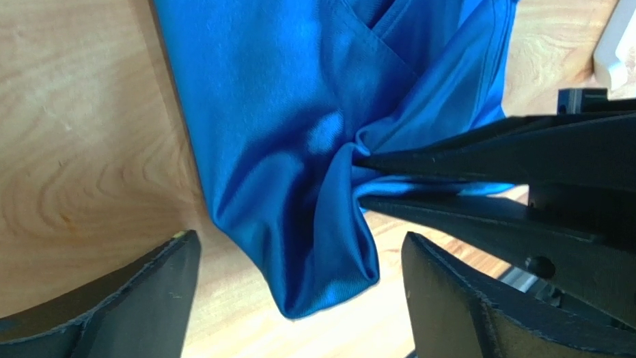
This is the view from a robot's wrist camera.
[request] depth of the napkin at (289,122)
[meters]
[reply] 0.163
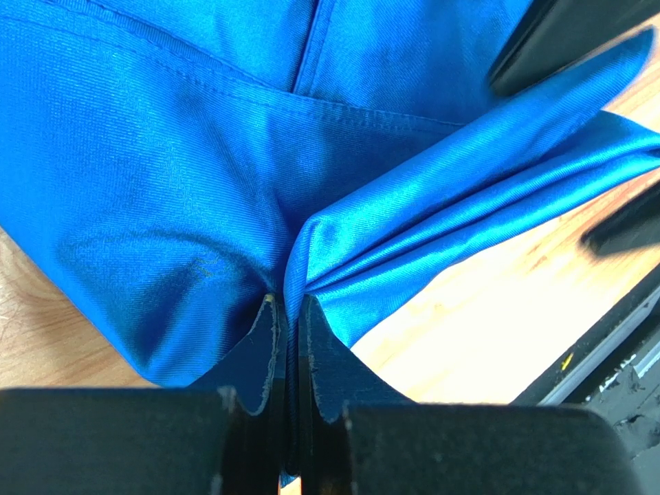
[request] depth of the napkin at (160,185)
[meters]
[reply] 0.127
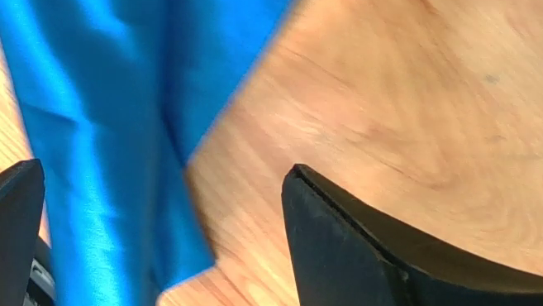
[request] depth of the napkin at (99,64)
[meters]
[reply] 0.158
